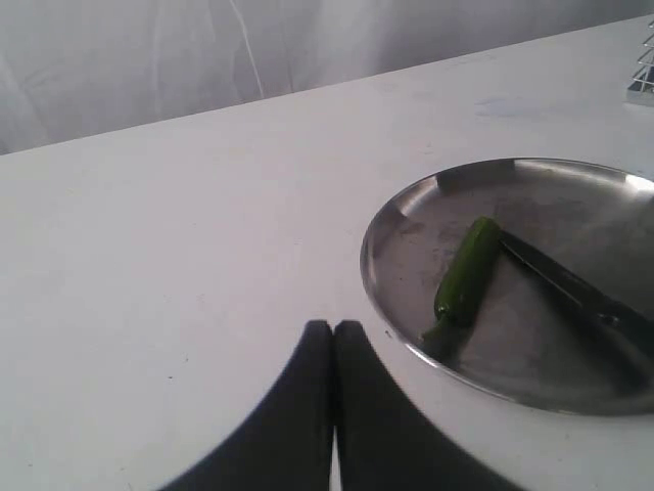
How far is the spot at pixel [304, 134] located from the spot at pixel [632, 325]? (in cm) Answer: 38.2 centimeters
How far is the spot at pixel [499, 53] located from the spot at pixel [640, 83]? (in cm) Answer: 19.6 centimeters
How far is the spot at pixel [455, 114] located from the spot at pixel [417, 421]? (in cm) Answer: 51.9 centimeters
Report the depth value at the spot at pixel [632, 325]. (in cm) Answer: 29.3 centimeters
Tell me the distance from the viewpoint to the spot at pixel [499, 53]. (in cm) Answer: 69.0 centimeters
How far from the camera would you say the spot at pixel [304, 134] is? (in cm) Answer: 57.5 centimeters
